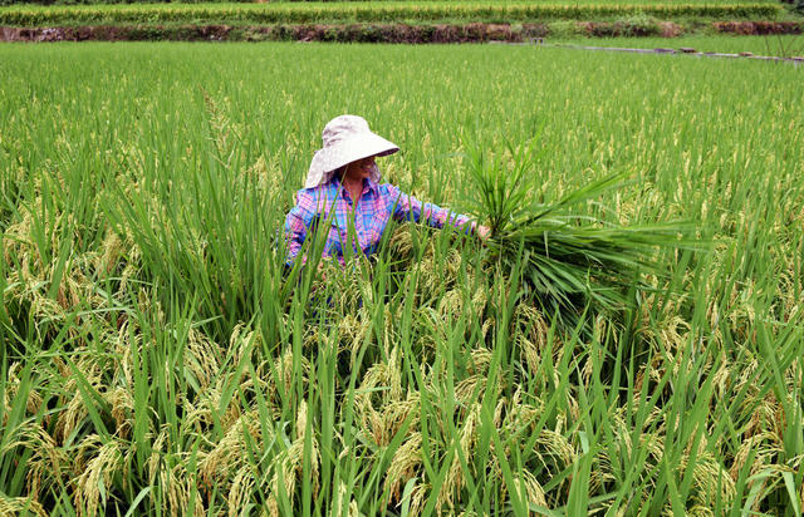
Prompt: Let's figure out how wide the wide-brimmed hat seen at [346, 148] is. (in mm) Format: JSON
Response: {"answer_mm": 319}

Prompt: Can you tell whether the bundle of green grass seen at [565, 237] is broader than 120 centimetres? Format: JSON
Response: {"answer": false}

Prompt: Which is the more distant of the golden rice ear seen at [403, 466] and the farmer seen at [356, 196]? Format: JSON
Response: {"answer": "farmer"}

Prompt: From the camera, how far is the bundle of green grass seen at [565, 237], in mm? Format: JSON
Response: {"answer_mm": 2455}

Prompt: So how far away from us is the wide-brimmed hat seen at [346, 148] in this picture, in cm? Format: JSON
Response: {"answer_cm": 286.9}

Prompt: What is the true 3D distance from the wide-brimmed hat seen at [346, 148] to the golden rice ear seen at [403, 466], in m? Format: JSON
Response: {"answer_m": 1.453}

